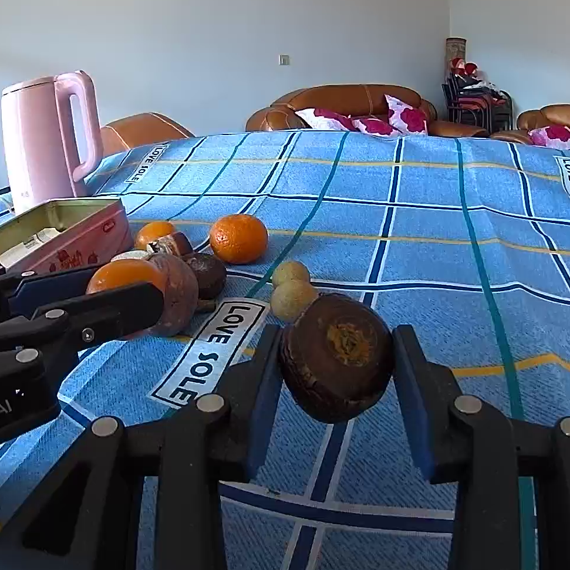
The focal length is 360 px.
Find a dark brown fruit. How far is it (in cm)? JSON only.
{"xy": [337, 358], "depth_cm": 9.9}
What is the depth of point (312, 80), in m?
2.901
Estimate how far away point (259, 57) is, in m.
2.527
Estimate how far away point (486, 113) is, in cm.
342.4
